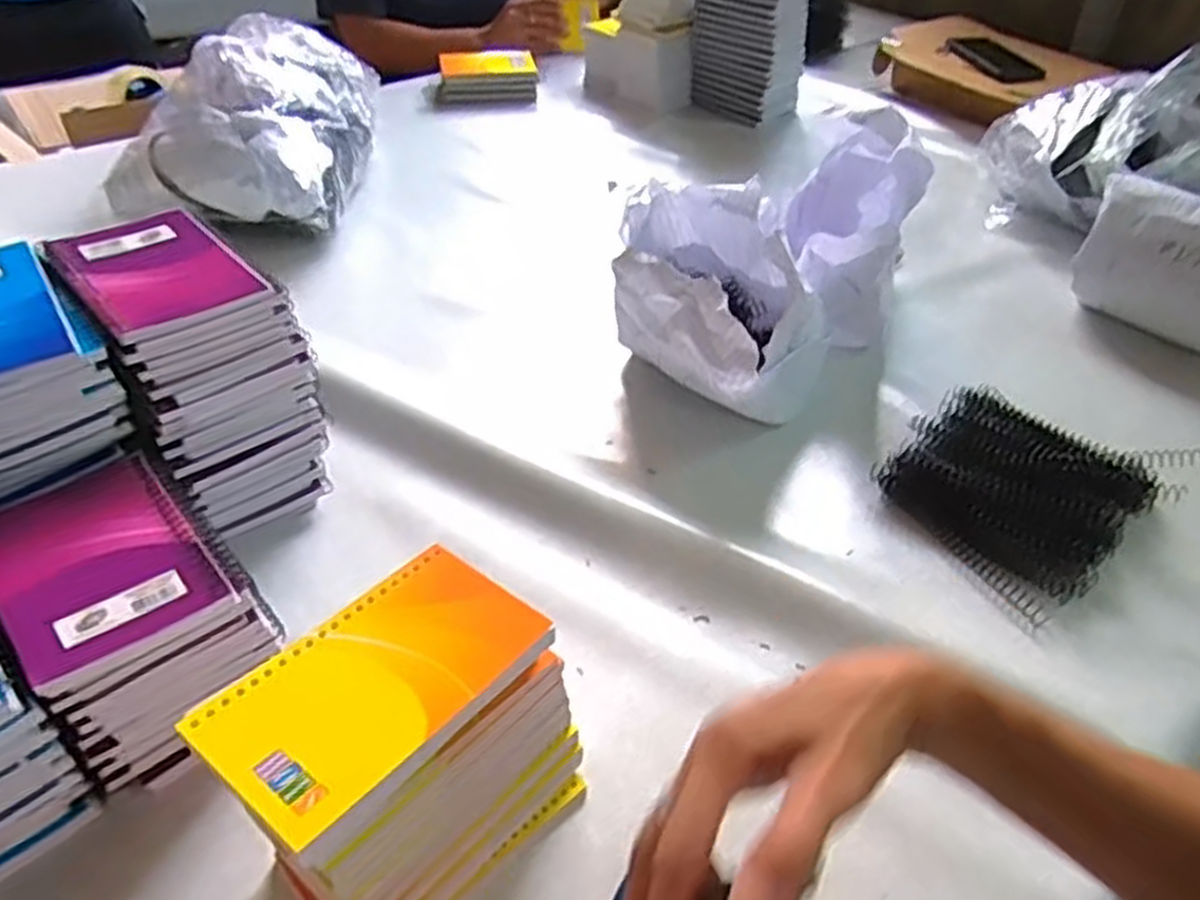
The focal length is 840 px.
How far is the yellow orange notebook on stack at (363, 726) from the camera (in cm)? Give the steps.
Endpoints: (242, 804), (491, 578)
Real size: about 14.2 cm
Apparent size = sqrt((491 - 242)^2 + (804 - 578)^2) = 336 px
Distance from the camera = focal length * real size / apparent size = 840 * 14.2 / 336 = 35.5 cm
